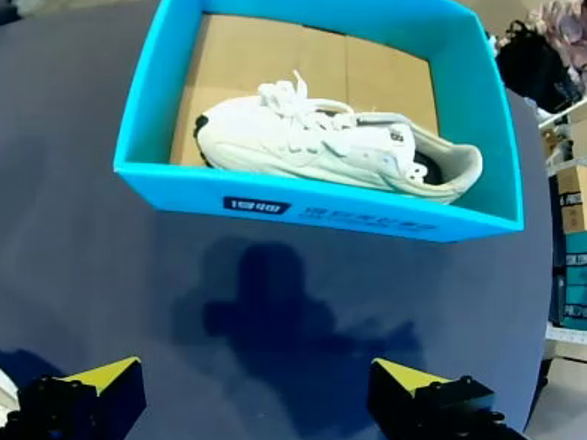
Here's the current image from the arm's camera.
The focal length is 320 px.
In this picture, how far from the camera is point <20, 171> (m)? About 0.292 m.
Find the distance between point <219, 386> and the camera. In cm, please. 30.8 cm, roughly.
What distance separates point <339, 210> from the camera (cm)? Close to 26.8 cm.
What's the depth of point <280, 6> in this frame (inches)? Maybe 14.3 in.
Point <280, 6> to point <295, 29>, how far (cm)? Around 4.2 cm, point to point.
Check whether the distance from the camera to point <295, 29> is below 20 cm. No.
